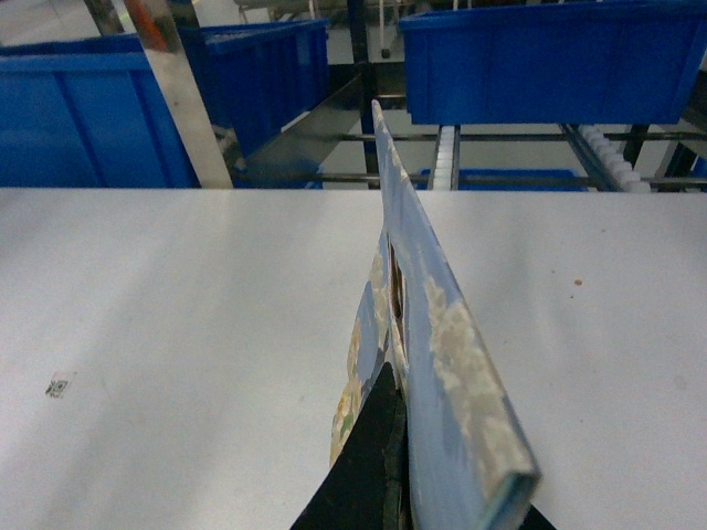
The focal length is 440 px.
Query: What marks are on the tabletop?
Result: The pale tabletop has a few small dark smudges and a brown spot.
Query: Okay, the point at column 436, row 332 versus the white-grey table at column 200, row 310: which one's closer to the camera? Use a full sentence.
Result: Depth-wise, of the point at column 436, row 332 and the white-grey table at column 200, row 310, the nearer is the point at column 436, row 332.
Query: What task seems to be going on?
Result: Holding an item over a table
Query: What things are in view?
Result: A pale table, blue bins, metal rails, a roller track and a thin blue and cream item held by a dark gripper.
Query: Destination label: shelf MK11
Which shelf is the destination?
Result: Shelf MK11
